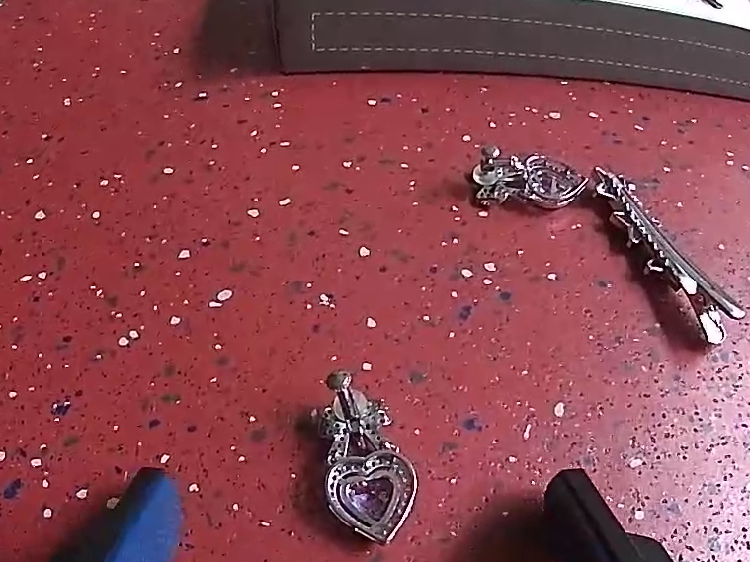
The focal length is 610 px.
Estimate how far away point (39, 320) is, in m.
0.15
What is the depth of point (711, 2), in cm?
25.7
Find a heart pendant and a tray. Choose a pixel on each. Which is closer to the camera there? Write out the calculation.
Heart pendant: pixel (368, 490), depth ≈ 12.1 cm
Tray: pixel (593, 13), depth ≈ 18.2 cm
Compare the depths: 12.1 < 18.2
Answer: heart pendant
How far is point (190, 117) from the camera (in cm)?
19.2
